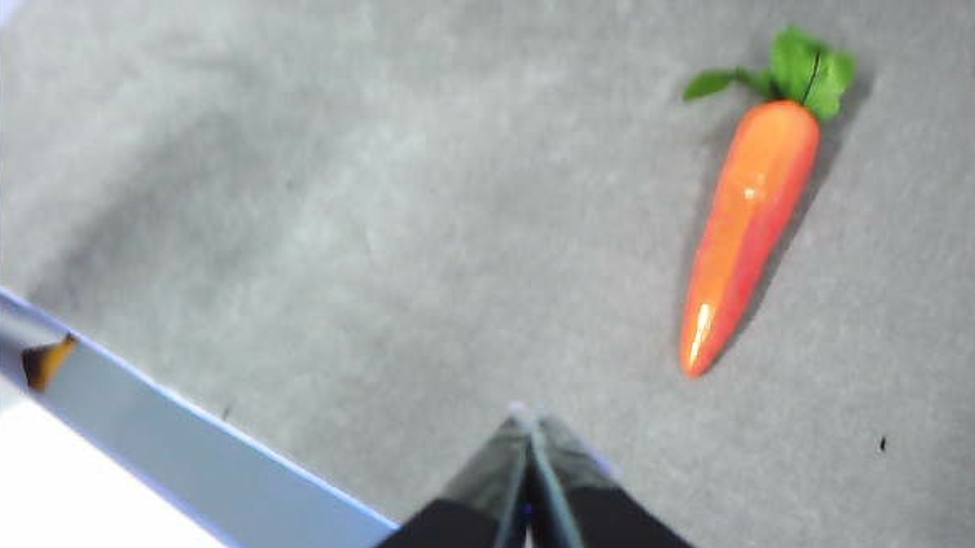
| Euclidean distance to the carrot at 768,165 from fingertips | 10.1 in |
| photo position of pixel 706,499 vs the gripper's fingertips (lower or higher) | lower |
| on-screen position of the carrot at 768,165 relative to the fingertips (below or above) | above |
